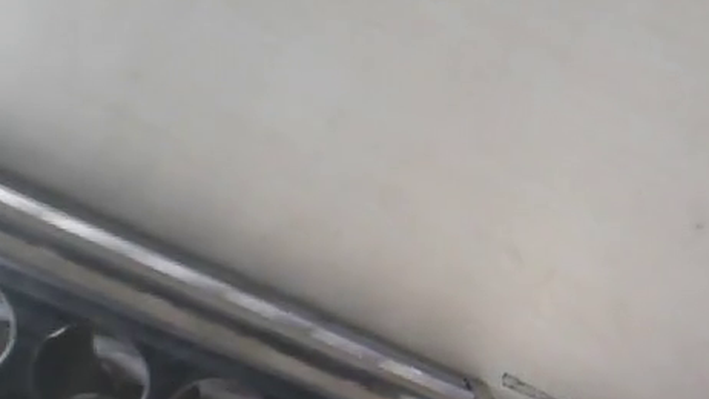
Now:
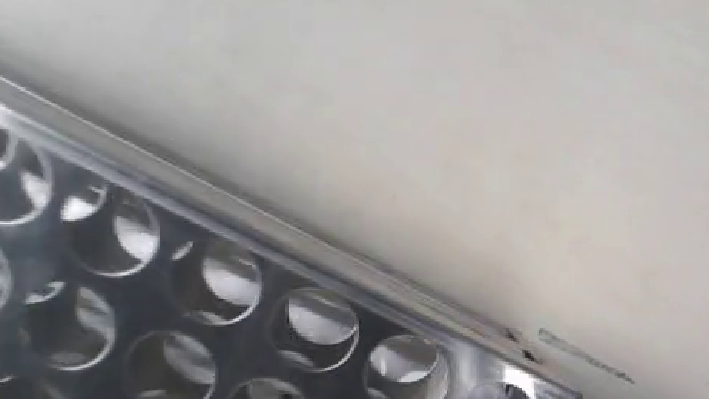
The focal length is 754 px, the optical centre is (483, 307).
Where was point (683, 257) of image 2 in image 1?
[660, 287]
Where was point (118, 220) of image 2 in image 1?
out of view
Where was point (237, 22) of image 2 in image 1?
[129, 35]
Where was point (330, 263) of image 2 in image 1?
[236, 347]
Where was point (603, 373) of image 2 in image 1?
out of view
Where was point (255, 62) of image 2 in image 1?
[154, 82]
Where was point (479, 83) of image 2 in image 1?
[421, 99]
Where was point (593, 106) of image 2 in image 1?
[553, 121]
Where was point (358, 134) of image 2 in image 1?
[282, 162]
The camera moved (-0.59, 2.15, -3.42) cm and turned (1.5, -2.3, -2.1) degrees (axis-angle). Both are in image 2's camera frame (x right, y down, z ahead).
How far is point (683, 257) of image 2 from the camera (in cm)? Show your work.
Same point in image 1: (660, 287)
Lens distortion: small
Without the rotation = (660, 287) rotated by (-1.5, 2.3, 2.1) degrees = (692, 314)
Disparity in y = 314 - 257 = 57 px
Pixels from centre = 314 - 307 = 7 px
Depth = (focal length * move down - pixels from centre * move ahead) / disparity = (754 * 2.15 - 7 * (-3.42)) / 57 = (1621.1 - (-23.94)) / 57 = 1645.04 / 57 = 28.9 cm
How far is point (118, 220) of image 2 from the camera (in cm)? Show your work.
Same point in image 1: out of view, so can't triangulate
Depth by eye ≈ 18.3 cm
